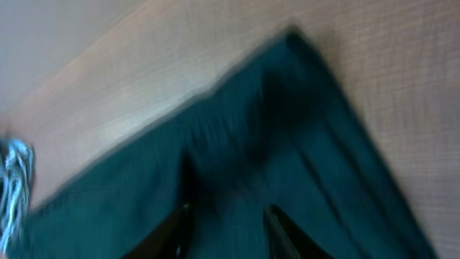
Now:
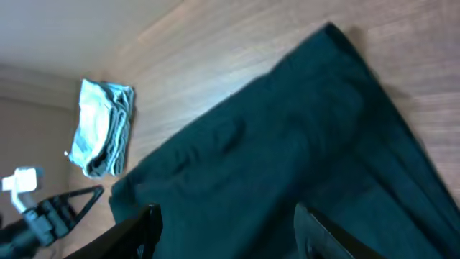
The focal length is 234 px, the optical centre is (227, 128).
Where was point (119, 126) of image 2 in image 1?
[13, 196]
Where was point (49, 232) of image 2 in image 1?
out of view
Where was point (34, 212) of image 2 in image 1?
out of view
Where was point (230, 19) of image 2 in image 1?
[112, 84]
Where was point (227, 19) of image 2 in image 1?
[110, 83]
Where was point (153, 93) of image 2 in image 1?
[50, 156]
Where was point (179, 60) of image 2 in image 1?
[71, 122]
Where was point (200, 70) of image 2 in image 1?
[89, 138]
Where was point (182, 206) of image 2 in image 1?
out of view
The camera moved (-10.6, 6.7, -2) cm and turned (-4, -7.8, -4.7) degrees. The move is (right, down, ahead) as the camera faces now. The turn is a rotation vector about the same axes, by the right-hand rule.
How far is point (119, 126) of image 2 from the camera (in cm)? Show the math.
Same point in image 1: (13, 196)
Lens distortion: small
Without the rotation = (13, 196) rotated by (4, 7.8, 4.7) degrees = (64, 158)
Parallax in x = 64 - 119 = -55 px
Pixels from centre = 64 - 227 = -163 px
Depth = (focal length · move right - pixels from centre · move ahead) / parallax = (234 · (-10.6) - (-163) · (-2)) / (-55) = (-2480.4 - 326) / (-55) = -2806.4 / (-55) = 51.0 cm
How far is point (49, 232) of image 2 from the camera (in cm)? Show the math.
Same point in image 1: out of view, so can't triangulate
Depth ≈ 34.9 cm
